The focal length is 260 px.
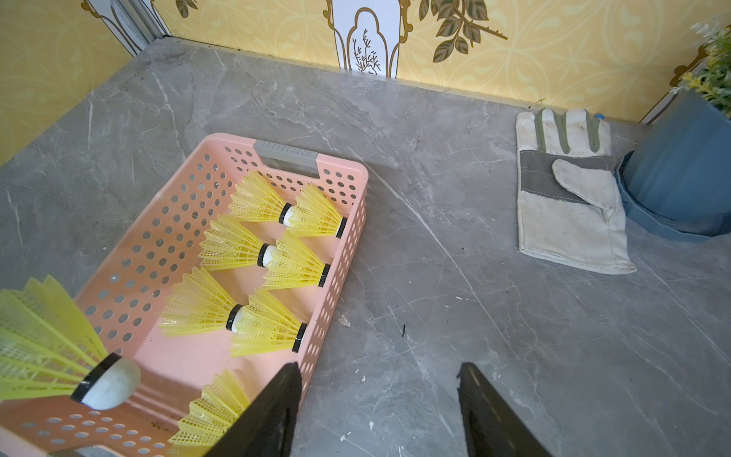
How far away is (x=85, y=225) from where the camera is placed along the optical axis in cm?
36.0

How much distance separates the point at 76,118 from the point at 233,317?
522 mm

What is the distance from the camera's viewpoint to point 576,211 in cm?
34.2

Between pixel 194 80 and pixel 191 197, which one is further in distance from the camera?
pixel 194 80

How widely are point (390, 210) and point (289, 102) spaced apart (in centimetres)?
28.8

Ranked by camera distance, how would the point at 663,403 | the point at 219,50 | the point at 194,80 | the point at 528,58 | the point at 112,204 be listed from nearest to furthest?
the point at 663,403
the point at 112,204
the point at 528,58
the point at 194,80
the point at 219,50

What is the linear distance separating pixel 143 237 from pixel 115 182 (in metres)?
0.219

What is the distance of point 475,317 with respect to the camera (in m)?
0.289

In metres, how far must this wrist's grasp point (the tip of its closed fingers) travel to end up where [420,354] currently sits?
0.197

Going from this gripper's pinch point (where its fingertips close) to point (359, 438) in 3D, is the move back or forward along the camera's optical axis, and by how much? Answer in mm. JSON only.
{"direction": "forward", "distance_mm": 145}

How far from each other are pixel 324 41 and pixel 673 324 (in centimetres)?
65.1

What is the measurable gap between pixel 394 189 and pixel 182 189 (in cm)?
26.3

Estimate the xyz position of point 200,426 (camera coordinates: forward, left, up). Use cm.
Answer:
(20.8, 14.2, -14.9)

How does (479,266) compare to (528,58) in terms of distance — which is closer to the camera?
(479,266)

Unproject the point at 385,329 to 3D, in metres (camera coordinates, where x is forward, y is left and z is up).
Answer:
(0.284, -0.013, -0.102)

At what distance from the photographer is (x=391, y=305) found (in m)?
0.296

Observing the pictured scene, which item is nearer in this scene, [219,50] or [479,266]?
[479,266]

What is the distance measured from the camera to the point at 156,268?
0.925 feet

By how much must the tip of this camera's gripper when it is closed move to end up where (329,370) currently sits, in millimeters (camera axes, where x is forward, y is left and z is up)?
(172, 47, -85)

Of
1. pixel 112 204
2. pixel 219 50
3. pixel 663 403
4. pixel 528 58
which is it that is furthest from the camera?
pixel 219 50

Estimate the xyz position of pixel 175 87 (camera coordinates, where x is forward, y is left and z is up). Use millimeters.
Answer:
(503, 390, 262)

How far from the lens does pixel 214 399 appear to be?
22.1cm

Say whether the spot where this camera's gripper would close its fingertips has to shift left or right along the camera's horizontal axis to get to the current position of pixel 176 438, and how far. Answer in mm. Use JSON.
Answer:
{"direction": "left", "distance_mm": 156}

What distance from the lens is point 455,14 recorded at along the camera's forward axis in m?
0.404

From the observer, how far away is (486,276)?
31.0 cm

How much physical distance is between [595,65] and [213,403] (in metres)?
0.632

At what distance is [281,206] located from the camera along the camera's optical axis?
13.12 inches
